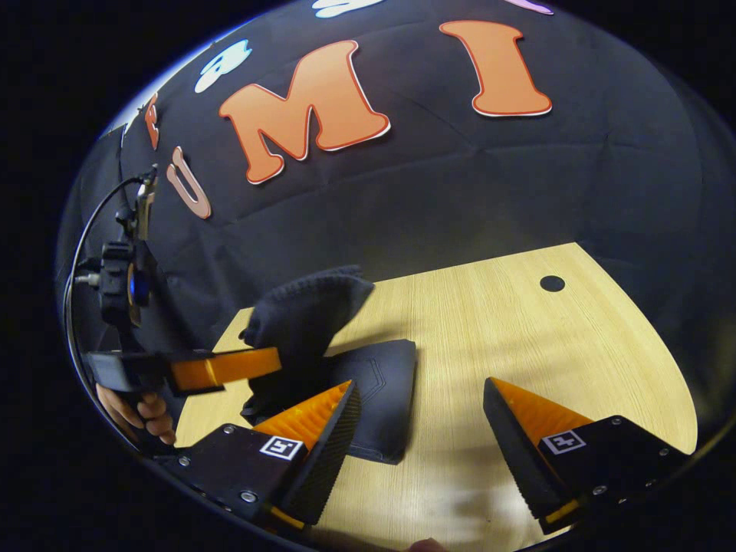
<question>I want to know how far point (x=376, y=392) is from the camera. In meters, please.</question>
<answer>0.291 m.</answer>
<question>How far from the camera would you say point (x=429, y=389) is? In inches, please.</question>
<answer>12.8 in.</answer>
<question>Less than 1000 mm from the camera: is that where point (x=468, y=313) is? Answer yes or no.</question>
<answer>Yes.</answer>
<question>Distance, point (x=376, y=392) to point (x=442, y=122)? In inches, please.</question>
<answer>20.0 in.</answer>
